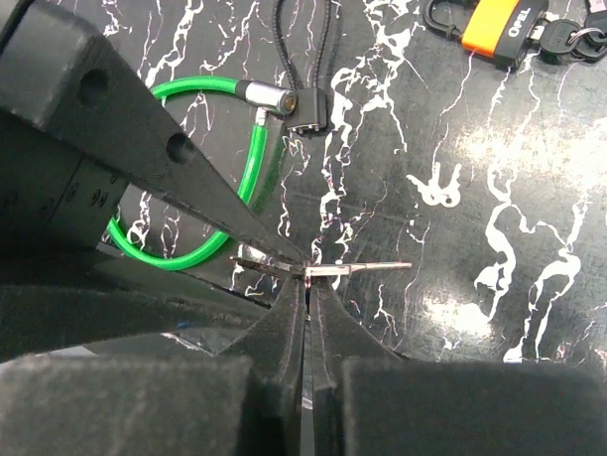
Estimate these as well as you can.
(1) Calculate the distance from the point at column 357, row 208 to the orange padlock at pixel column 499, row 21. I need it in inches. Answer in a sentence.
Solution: The 3D distance between the point at column 357, row 208 and the orange padlock at pixel column 499, row 21 comes to 6.6 inches.
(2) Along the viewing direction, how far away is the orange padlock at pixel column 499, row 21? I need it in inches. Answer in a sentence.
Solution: The photo places the orange padlock at pixel column 499, row 21 at a depth of 11.3 inches.
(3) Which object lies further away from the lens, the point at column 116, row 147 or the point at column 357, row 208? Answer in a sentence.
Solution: Between the point at column 116, row 147 and the point at column 357, row 208, the object deeper in the scene is the point at column 357, row 208.
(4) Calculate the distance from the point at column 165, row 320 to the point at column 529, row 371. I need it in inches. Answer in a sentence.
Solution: The Euclidean distance from the point at column 165, row 320 to the point at column 529, row 371 measures 4.8 inches.
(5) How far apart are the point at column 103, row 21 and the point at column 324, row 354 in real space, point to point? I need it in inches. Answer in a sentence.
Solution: The distance of the point at column 103, row 21 from the point at column 324, row 354 is about 20.9 inches.
